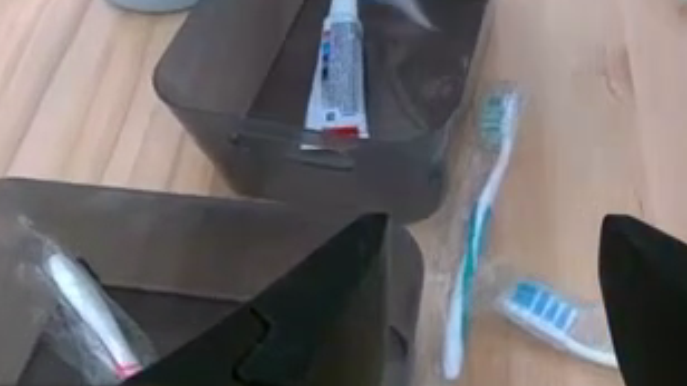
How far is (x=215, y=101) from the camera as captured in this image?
1.240 ft

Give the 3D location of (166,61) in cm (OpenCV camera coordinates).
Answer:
(-8.0, -6.1, 33.7)

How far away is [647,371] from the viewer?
3.39 inches

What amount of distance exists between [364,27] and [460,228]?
0.153 m

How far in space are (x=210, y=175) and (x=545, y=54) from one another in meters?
0.203

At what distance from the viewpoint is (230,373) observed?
0.214 ft

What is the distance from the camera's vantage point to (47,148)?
1.399 feet

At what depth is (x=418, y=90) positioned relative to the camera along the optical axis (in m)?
0.410

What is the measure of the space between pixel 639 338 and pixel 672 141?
1.035 ft

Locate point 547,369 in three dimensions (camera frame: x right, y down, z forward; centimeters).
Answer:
(9.0, 7.7, 31.6)

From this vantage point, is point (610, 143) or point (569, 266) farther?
point (610, 143)

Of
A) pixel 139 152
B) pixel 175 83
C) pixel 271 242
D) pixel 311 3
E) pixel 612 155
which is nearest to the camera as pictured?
pixel 271 242

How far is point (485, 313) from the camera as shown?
33.5 cm

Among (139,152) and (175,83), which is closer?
(175,83)

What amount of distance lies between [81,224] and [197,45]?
0.319ft

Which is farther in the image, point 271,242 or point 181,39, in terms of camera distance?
point 181,39

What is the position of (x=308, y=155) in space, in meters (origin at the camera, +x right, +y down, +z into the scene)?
(-0.015, -0.017, 0.326)

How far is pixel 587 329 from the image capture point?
0.319m

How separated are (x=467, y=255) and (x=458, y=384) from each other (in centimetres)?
6.0

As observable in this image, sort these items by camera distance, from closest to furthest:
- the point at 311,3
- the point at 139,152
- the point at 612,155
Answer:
1. the point at 612,155
2. the point at 139,152
3. the point at 311,3

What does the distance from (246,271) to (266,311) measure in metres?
0.262

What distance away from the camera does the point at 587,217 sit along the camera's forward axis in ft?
1.154

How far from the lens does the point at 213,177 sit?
399mm
